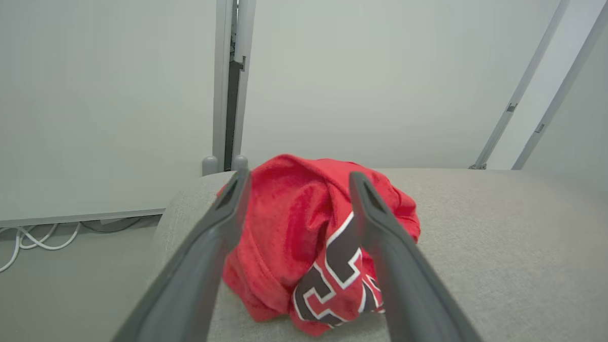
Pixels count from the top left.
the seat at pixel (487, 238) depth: 13.3 in.
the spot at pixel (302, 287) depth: 7.0 in.
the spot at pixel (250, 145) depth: 27.1 in.
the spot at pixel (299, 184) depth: 8.0 in.
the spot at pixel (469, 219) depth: 14.6 in.
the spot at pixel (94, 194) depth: 23.4 in.
